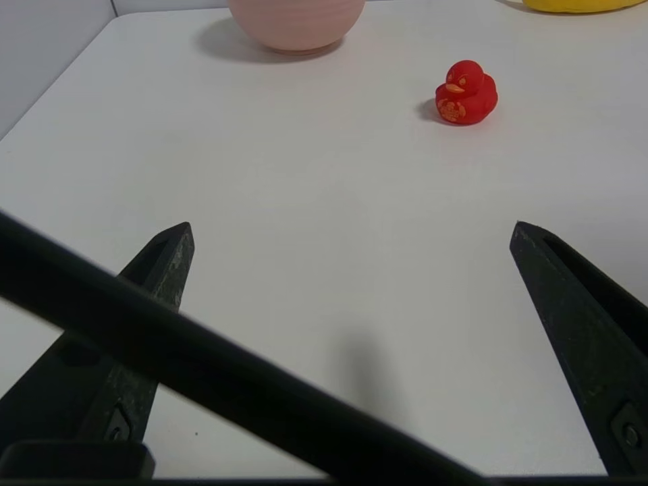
The front-to-back separation from the spot at <371, 364> back to the spot at <273, 88> is 7.7 in.
Looking through the camera, the spot at <571, 301> is about 3.8 in away.
In this photo, of the spot at <592, 397> and the spot at <638, 153>, the more distant one is the spot at <638, 153>.
A straight line from the spot at <371, 364> to the spot at <287, 136> would be 7.9 in long.
In this image, the depth of the spot at <287, 136> is roughly 13.1 in.
